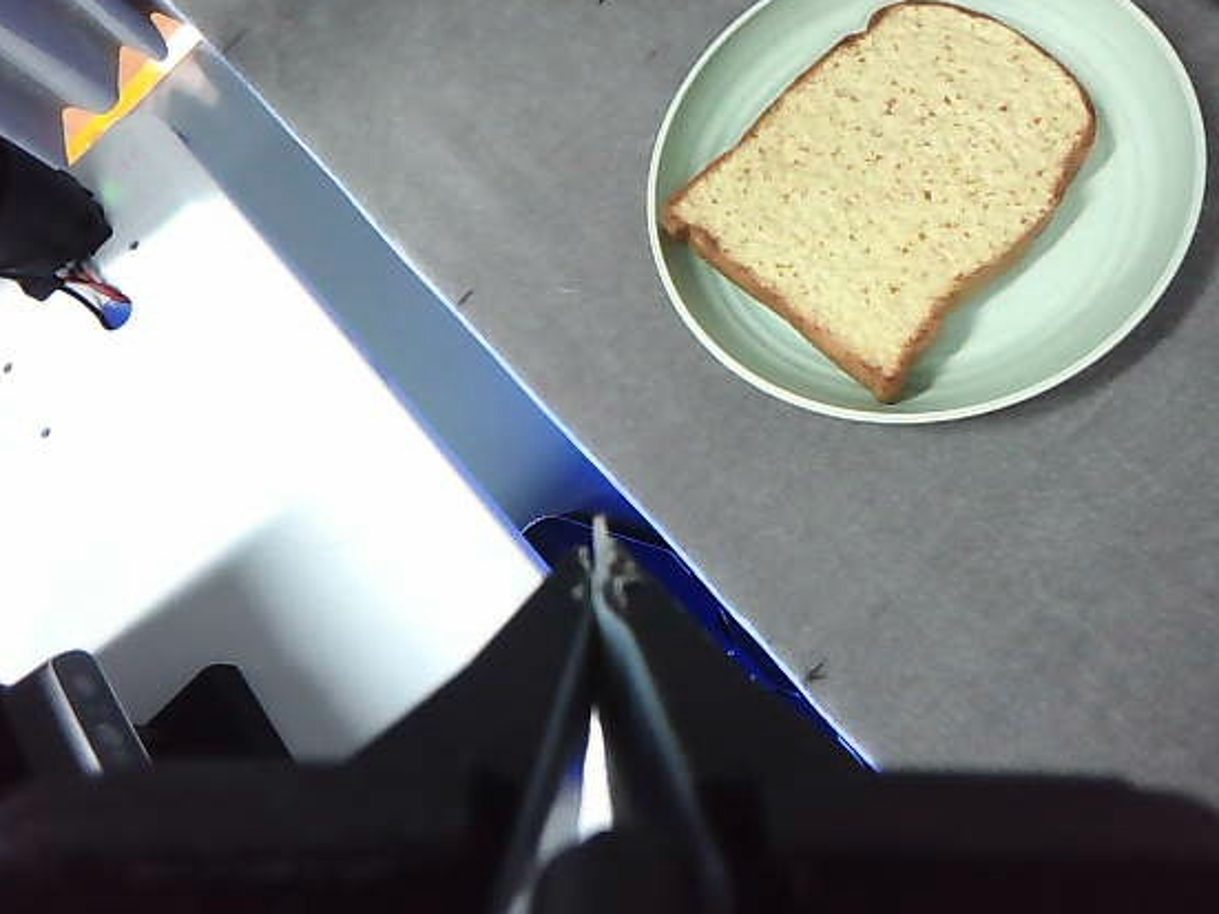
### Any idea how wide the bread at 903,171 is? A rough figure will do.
14 centimetres

